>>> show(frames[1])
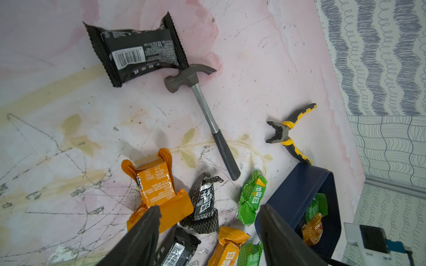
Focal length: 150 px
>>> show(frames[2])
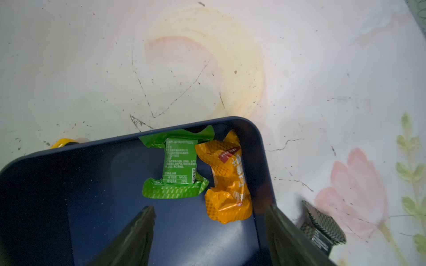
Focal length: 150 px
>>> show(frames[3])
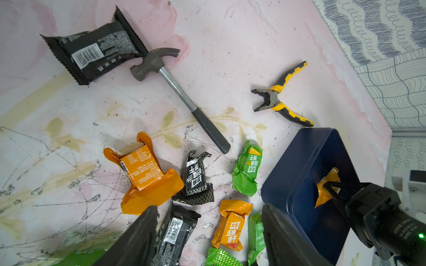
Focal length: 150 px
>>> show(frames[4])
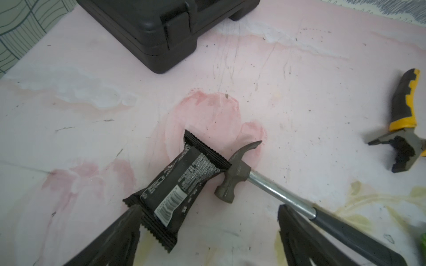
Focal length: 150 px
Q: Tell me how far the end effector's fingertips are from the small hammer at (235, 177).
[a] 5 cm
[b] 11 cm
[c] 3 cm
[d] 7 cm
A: a
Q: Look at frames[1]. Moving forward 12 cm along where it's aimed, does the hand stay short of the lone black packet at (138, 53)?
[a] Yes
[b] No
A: b
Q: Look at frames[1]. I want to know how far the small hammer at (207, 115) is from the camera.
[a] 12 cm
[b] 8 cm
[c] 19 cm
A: c
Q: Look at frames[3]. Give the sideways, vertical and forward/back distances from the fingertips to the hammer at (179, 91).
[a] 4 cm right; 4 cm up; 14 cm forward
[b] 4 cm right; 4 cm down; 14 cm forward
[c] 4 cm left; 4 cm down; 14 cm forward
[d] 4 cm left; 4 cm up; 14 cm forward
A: d
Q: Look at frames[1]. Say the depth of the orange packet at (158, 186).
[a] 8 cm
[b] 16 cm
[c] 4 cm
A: b
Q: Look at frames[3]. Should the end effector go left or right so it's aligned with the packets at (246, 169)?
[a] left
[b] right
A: b
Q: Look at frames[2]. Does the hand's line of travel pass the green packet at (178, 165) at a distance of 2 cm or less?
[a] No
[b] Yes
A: a
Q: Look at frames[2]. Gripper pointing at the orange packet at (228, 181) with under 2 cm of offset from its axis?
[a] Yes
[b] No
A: b
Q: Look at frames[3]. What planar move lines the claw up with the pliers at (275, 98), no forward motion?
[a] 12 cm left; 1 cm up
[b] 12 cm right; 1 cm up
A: b
